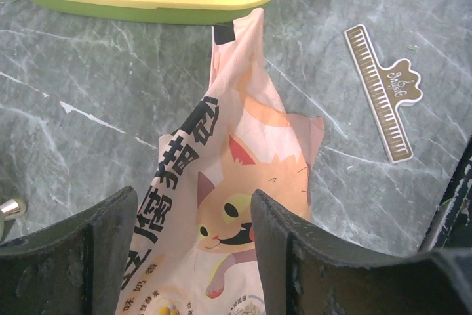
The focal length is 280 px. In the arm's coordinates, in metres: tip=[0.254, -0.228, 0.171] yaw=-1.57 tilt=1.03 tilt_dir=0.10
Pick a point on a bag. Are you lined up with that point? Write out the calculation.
Bag: at (241, 149)
Going straight down, the gripper lands at: (204, 193)
Gap right in the picture ~ 0.023 m
Gap up in the picture ~ 0.030 m
Picture right, in the arm's axes = (cos(yaw), sin(yaw)) = (cos(-1.57), sin(-1.57)) = (0.001, -1.000)
Picture up, in the arm's axes = (-sin(yaw), cos(yaw)) = (1.000, 0.001)
Move = gap right * picture right + gap up * picture up = 0.023 * (0.001, -1.000) + 0.030 * (1.000, 0.001) = (0.030, -0.023) m
Goal = tip + move = (0.254, -0.228) + (0.030, -0.023) = (0.284, -0.251) m
Length of the move = sqrt(0.030**2 + (-0.023)**2) = 0.038 m
Lined up (within 0.02 m)? 0.038 >= 0.02, so no
